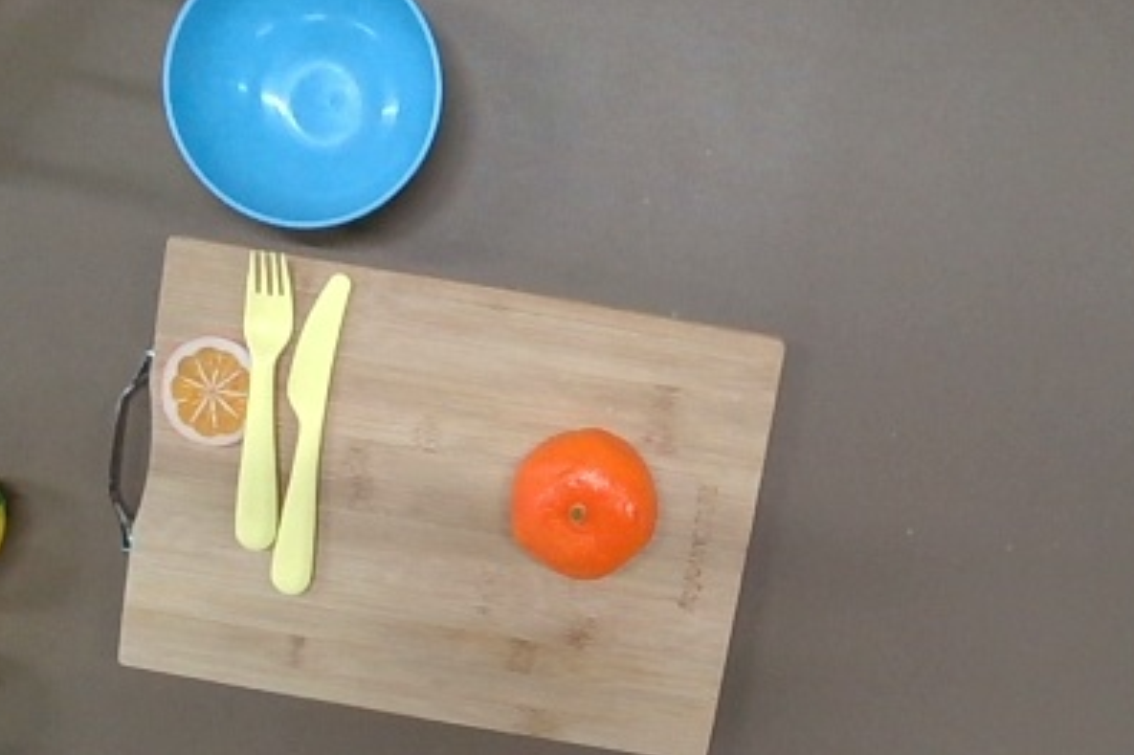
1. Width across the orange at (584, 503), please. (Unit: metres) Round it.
around 0.07 metres
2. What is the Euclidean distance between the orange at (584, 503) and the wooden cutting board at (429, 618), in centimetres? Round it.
around 13 centimetres
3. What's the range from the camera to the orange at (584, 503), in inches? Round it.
around 21 inches
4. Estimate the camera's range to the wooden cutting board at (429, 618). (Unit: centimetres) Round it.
around 61 centimetres
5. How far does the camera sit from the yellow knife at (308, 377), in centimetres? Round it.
around 59 centimetres
